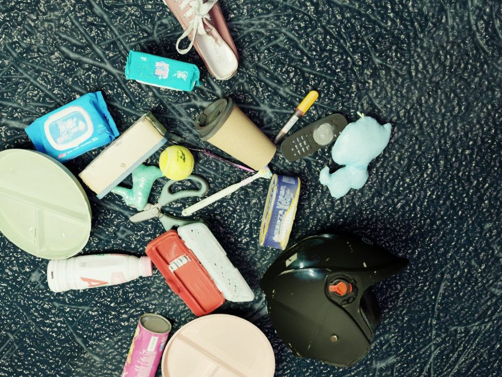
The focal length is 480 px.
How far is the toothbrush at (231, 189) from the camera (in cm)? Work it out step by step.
Edges: (183, 216), (270, 170)
Actual size across the view ≈ 18.9 cm
Size in pixels = √((270 - 183)² + (216 - 170)²) = 98 px
Distance from the camera = focal length · actual size / size in pixels = 480 · 18.9 / 98 = 92.6 cm
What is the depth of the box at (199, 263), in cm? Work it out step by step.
Edges: (168, 230), (221, 305)
Actual size across the view ≈ 18.2 cm
Size in pixels = √((221 - 168)² + (305 - 230)²) = 92 px
Distance from the camera = focal length · actual size / size in pixels = 480 · 18.2 / 92 = 95.0 cm
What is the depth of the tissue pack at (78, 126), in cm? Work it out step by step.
Edges: (35, 149), (109, 112)
Actual size across the view ≈ 14.9 cm
Size in pixels = √((109 - 35)² + (149 - 112)²) = 83 px
Distance from the camera = focal length · actual size / size in pixels = 480 · 14.9 / 83 = 86.2 cm
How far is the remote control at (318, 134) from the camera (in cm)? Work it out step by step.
Edges: (281, 153), (346, 119)
Actual size across the view ≈ 13.9 cm
Size in pixels = √((346 - 281)² + (153 - 119)²) = 73 px
Distance from the camera = focal length · actual size / size in pixels = 480 · 13.9 / 73 = 91.4 cm
